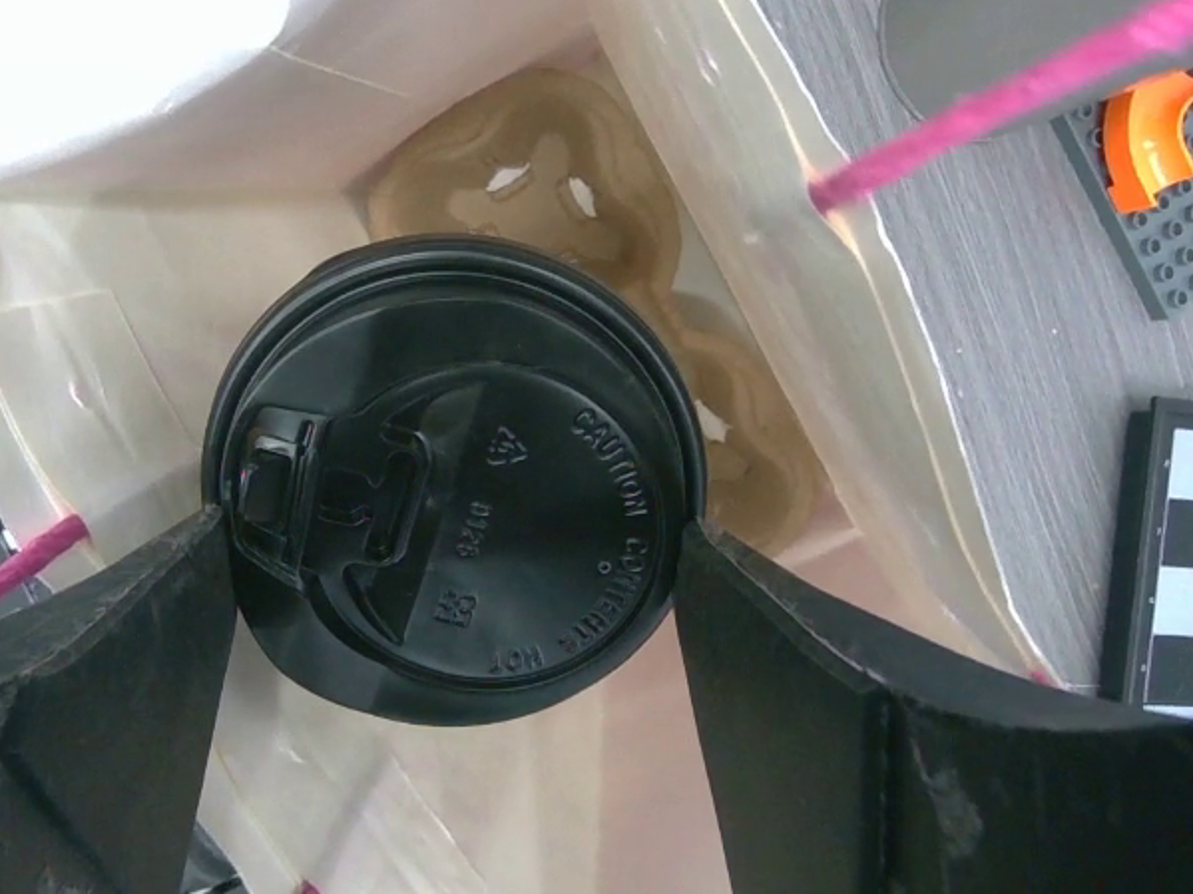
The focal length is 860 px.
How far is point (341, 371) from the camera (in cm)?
13.6
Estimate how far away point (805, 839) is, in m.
0.090
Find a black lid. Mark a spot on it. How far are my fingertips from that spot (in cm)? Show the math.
Where the fingertips would meet: at (456, 531), depth ≈ 14.9 cm
Black lid: at (457, 470), depth ≈ 14.1 cm
Forward = object depth − fingertip depth = 14.1 − 14.9 = -0.8 cm
Right of the fingertips ≈ 0.0 cm
Down from the fingertips ≈ -1.1 cm
Straight-line distance = √(forward² + right² + down²) = √((-0.8)² + 0.0² + (-1.1)²) = 1.4 cm
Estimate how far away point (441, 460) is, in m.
0.140
